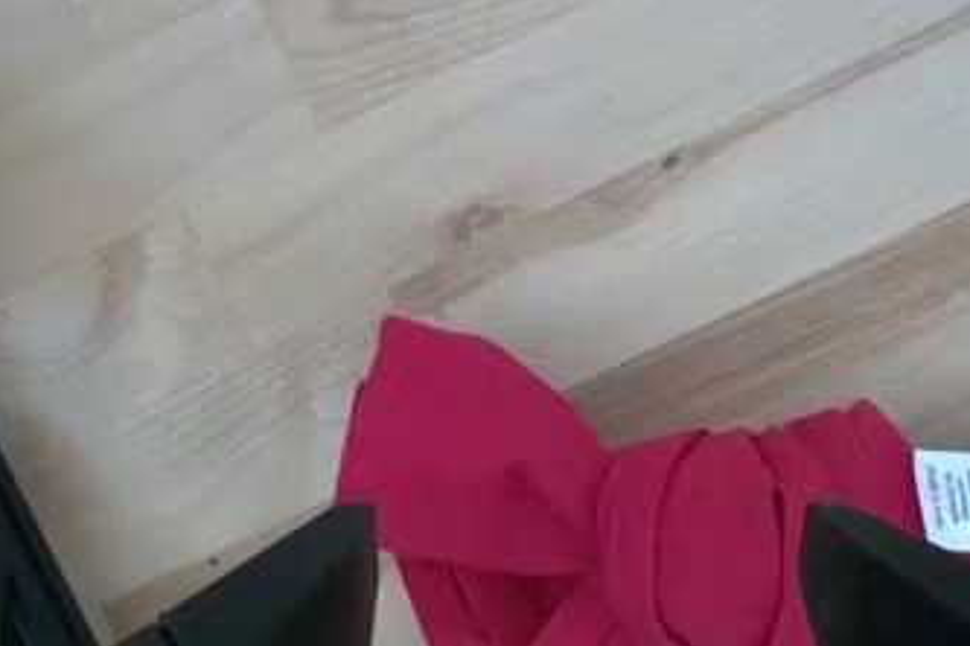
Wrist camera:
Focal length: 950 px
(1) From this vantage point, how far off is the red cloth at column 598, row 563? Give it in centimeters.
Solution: 22.9 cm
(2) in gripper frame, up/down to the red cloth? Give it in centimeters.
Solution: down by 6.3 cm
